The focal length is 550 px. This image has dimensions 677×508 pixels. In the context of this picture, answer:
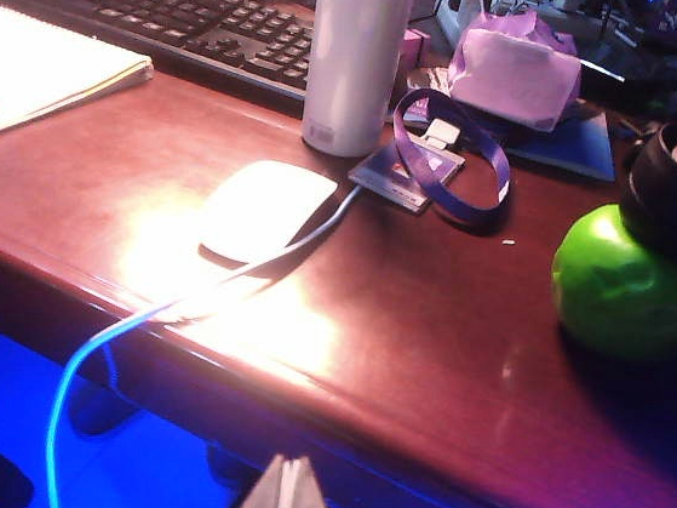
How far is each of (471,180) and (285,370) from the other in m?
0.252

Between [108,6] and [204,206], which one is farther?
[108,6]

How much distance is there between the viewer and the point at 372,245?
345 mm

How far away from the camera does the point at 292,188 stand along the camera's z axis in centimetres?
36.2

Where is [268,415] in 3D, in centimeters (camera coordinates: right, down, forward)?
(-3.2, 7.2, 24.9)

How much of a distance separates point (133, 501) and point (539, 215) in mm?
918

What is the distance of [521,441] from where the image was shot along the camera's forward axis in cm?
24.4

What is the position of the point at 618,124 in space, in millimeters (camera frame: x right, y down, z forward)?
(298, -138, 585)

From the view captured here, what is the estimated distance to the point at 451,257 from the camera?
0.348 m

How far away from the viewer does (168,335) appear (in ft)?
0.859

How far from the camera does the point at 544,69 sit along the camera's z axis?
1.499 ft

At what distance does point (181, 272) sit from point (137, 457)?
911mm

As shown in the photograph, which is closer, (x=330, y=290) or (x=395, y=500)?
(x=395, y=500)

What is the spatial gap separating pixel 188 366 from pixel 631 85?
1.939 ft

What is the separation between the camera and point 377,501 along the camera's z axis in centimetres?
23.9

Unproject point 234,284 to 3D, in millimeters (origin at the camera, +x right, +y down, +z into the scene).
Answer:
(-56, 16, 296)

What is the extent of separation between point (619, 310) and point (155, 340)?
0.220 meters

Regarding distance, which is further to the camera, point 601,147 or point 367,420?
point 601,147

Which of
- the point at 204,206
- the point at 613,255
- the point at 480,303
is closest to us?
the point at 613,255

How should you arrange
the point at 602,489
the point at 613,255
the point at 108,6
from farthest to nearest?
1. the point at 108,6
2. the point at 613,255
3. the point at 602,489

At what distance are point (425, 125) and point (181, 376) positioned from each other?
329mm

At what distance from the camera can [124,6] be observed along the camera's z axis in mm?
548

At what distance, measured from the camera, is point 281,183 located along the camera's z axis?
36.4 centimetres
